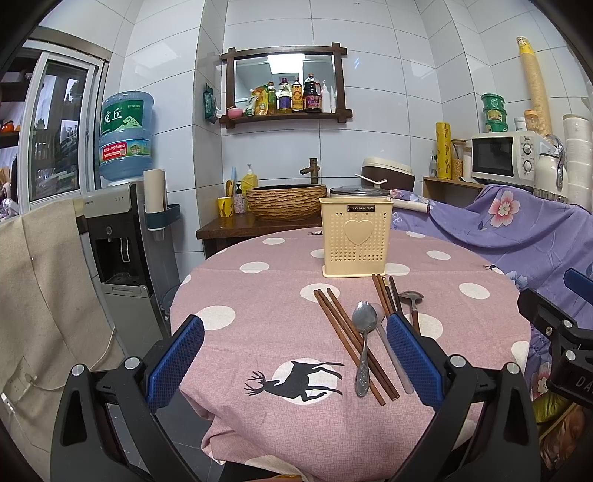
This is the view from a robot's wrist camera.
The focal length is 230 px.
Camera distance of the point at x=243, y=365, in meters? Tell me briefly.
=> The point at x=243, y=365 appears at a camera distance of 0.244 meters.
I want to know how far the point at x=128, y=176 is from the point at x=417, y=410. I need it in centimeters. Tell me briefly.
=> The straight-line distance between the point at x=128, y=176 and the point at x=417, y=410 is 109.5 centimeters.
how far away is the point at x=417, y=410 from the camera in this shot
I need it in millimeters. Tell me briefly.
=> In this image, the depth of the point at x=417, y=410 is roughly 160 millimeters.
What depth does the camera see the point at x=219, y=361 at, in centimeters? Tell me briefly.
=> From the lens, the point at x=219, y=361 is about 24.9 centimeters away.
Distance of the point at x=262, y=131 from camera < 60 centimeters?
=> no
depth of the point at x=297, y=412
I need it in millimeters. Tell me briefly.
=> Seen from the camera, the point at x=297, y=412 lies at a depth of 181 millimeters.
